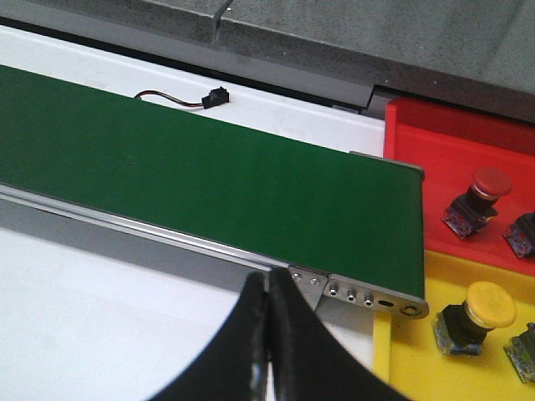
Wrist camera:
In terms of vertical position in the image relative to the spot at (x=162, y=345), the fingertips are further up.
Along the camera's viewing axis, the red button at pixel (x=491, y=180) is 0.411 meters out.
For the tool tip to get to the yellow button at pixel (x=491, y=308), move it 0.168 meters to the right, 0.124 meters down and 0.168 meters forward.
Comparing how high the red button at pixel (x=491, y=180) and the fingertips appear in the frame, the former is higher.
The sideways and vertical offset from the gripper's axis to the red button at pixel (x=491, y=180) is 0.219 meters to the right and 0.063 meters down.
